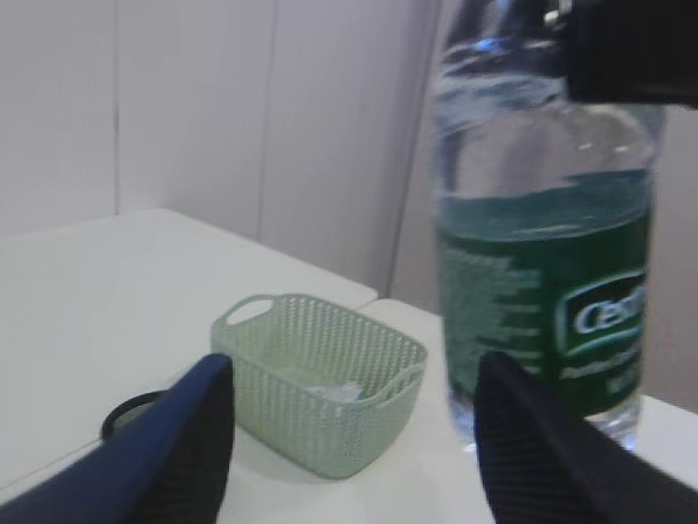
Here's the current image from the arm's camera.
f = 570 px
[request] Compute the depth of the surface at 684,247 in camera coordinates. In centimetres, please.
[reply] 148.1
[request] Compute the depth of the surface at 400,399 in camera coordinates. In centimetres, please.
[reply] 54.2
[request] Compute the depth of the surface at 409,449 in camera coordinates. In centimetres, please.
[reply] 58.7
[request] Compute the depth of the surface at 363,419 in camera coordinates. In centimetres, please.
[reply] 50.9
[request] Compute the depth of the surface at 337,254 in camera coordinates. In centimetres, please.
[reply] 187.7
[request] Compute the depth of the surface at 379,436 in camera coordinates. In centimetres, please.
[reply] 54.0
